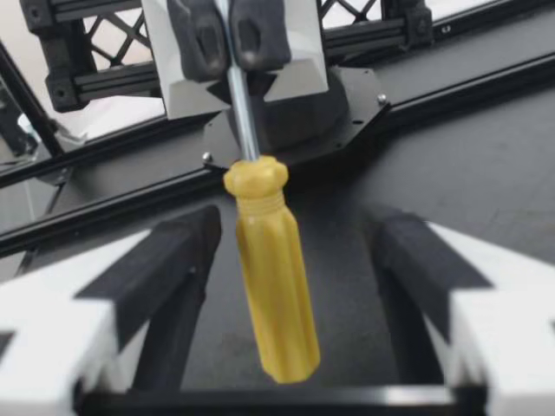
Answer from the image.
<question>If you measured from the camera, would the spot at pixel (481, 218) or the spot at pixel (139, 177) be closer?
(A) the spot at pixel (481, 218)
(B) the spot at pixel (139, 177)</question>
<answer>(A)</answer>
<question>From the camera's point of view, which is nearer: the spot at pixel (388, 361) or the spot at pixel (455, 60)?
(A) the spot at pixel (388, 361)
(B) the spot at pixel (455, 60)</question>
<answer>(A)</answer>
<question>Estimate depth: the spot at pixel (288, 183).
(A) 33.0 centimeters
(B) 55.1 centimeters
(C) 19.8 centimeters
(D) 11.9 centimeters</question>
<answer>(B)</answer>
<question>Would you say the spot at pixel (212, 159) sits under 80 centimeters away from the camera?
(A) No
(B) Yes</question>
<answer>(B)</answer>
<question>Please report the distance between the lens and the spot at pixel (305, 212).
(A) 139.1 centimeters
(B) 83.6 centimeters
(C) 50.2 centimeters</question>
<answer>(C)</answer>
